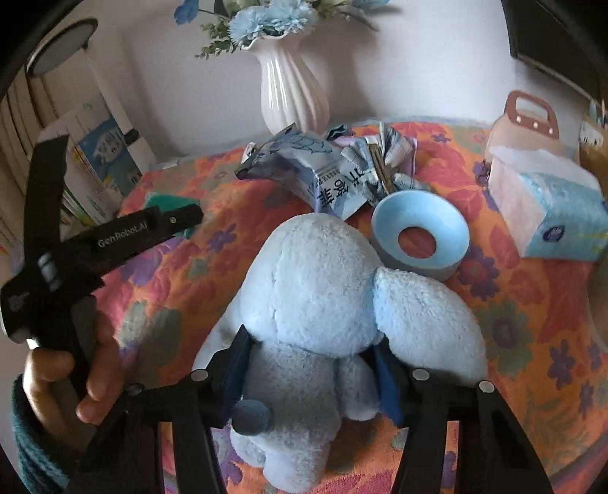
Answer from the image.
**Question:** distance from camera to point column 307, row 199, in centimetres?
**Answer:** 19.8

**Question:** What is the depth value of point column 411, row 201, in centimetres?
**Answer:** 15.6

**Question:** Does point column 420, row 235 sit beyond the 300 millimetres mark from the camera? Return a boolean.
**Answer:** False

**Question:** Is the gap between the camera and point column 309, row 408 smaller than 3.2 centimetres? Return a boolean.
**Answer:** False

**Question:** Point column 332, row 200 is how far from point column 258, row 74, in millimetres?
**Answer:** 340

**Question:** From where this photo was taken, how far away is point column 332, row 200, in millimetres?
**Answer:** 176

